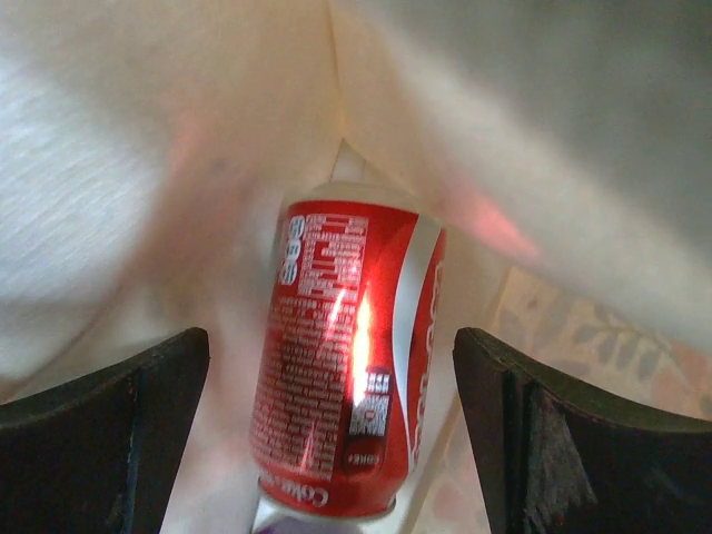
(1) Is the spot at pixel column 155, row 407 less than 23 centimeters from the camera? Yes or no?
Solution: yes
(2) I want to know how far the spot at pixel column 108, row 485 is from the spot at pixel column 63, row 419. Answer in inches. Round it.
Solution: 1
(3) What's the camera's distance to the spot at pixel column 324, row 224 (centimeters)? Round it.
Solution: 14
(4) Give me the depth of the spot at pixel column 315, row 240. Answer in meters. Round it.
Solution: 0.14
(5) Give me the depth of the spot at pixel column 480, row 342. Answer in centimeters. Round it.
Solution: 12
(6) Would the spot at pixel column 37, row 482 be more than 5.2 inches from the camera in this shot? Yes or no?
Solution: no
